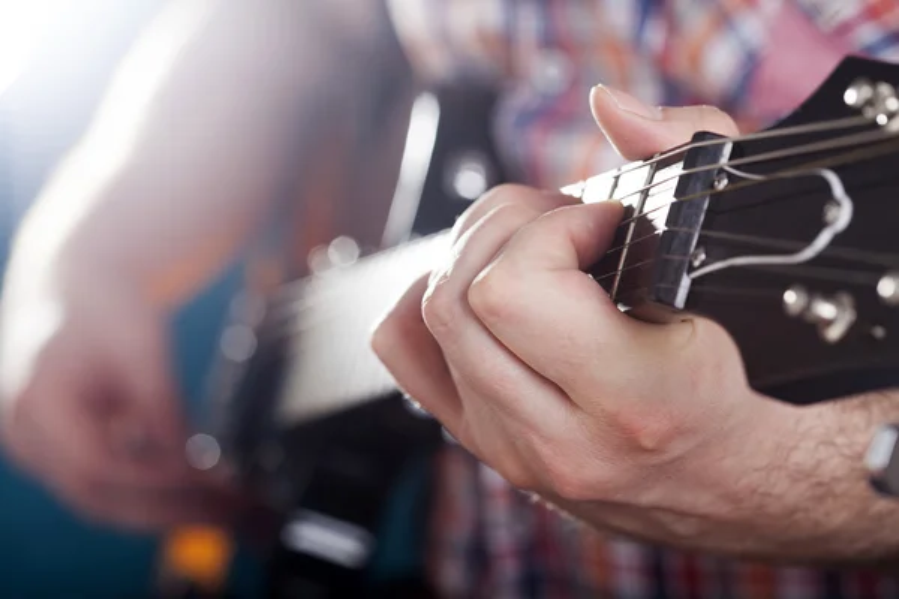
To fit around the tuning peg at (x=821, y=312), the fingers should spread 14 mm.
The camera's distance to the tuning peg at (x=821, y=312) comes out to 624 mm.
